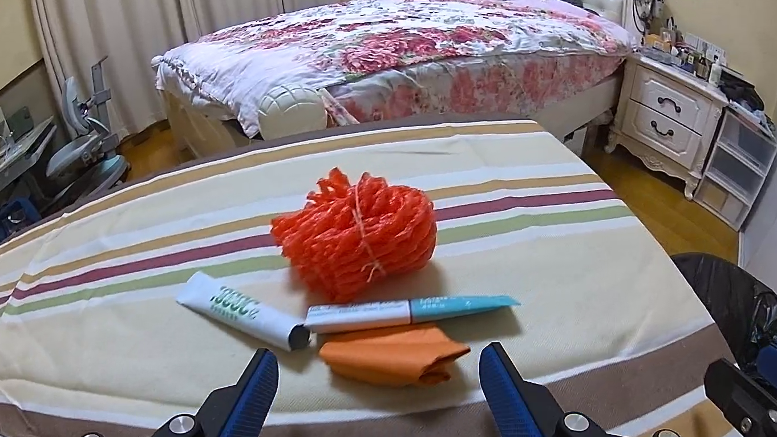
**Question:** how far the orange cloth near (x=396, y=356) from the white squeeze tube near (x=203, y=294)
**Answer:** Somewhere around 11.7 cm.

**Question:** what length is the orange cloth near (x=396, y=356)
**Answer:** Around 5.5 cm long.

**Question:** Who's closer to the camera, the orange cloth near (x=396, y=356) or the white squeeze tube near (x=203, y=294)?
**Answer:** Should be the orange cloth.

